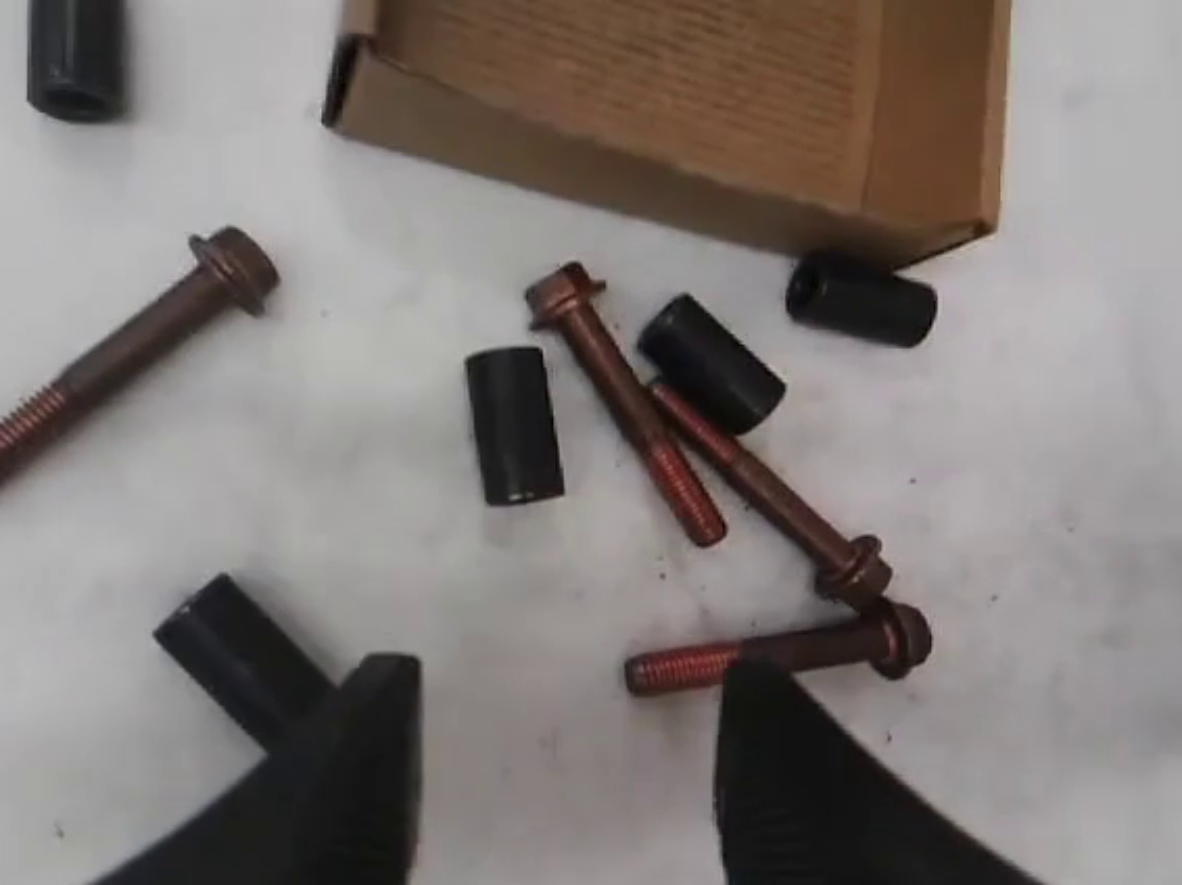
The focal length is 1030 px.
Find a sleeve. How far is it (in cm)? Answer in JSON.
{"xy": [237, 652], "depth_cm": 19.5}
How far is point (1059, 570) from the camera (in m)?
0.28
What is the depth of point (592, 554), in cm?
23.8
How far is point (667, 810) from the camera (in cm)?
23.5
